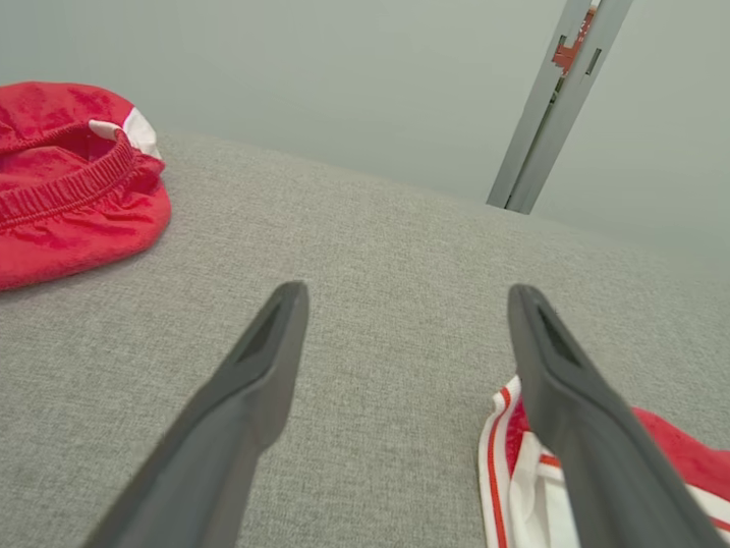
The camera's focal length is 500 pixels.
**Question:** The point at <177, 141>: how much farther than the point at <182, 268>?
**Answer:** 0.151 metres.

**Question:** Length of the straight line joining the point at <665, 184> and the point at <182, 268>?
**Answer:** 0.750 metres.

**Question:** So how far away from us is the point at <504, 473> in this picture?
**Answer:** 0.209 metres.

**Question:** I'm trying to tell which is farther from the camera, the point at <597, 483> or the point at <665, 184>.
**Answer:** The point at <665, 184>.

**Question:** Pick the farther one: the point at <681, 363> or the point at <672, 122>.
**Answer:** The point at <672, 122>.

